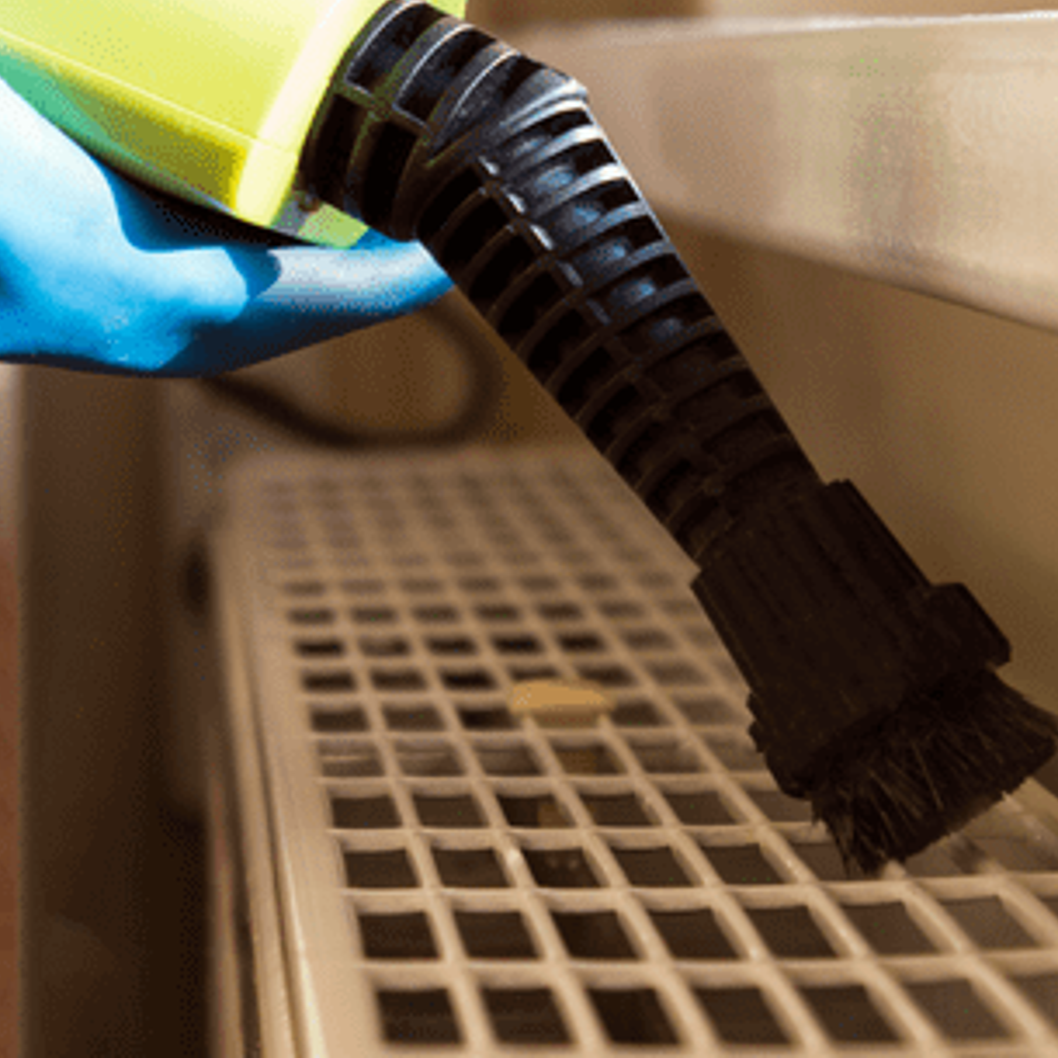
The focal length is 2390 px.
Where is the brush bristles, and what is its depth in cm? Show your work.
Location: (931, 768)
Edge pixels: (827, 827), (1035, 705)
Size in pixels = sqrt((1035 - 827)^2 + (827 - 705)^2) = 241 px
Real size ≈ 3.4 cm
Depth = focal length * real size / size in pixels = 2390 * 3.4 / 241 = 33.7 cm
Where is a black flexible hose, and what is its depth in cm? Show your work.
Location: (556, 261)
Edge pixels: (362, 39), (757, 497)
Size in pixels = sqrt((757 - 362)^2 + (497 - 39)^2) = 605 px
Real size ≈ 8.9 cm
Depth = focal length * real size / size in pixels = 2390 * 8.9 / 605 = 35.2 cm
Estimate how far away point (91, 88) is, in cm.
37.0
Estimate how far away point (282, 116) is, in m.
0.366
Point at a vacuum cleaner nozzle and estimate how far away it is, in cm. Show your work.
Location: (685, 428)
Edge pixels: (372, 19), (976, 809)
Size in pixels = sqrt((976 - 372)^2 + (809 - 19)^2) = 994 px
Real size ≈ 14.4 cm
Depth = focal length * real size / size in pixels = 2390 * 14.4 / 994 = 34.6 cm
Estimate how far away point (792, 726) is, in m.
0.337
